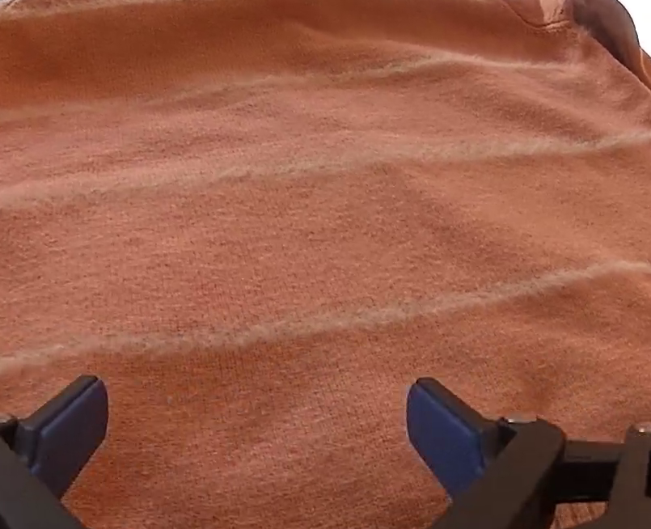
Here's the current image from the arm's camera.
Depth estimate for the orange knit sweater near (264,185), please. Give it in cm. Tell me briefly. Somewhere near 26.5 centimetres.
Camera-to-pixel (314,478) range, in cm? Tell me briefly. 17.0 centimetres or so.
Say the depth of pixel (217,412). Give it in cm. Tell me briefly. Pixel (217,412) sits about 18.2 centimetres away.
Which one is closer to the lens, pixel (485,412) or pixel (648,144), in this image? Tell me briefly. The nearer one is pixel (485,412).
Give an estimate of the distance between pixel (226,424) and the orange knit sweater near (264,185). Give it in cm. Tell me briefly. 12.0 centimetres or so.
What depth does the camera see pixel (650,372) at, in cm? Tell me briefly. Looks like 20.8 centimetres.
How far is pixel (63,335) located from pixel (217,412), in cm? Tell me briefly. My estimate is 6.1 centimetres.
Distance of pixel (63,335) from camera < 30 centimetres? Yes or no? yes
